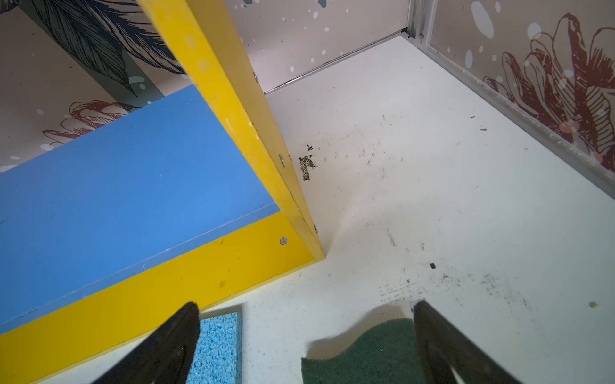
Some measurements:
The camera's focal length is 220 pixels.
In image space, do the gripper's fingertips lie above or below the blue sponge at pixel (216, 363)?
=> above
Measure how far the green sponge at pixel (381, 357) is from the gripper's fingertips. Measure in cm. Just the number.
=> 14.2
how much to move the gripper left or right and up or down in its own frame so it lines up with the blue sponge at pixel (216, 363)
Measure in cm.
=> left by 9.2, then down by 16.5
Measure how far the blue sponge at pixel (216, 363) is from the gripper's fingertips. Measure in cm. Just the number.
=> 19.9
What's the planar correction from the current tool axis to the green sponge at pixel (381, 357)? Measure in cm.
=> right by 6.6, then down by 11.8
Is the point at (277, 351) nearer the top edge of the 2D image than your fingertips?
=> no
